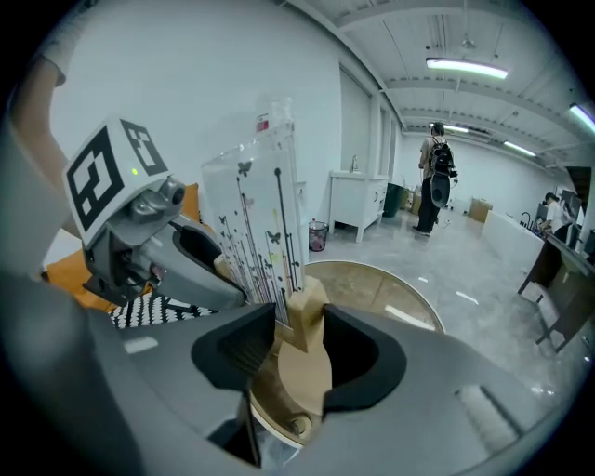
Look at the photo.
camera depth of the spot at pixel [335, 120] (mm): 1331
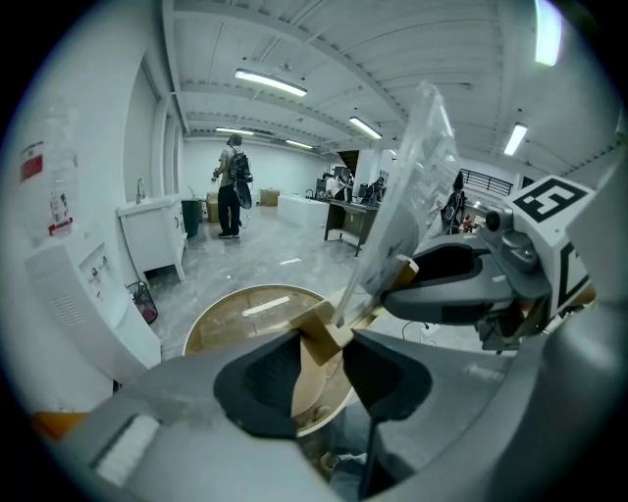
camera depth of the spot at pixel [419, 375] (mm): 49
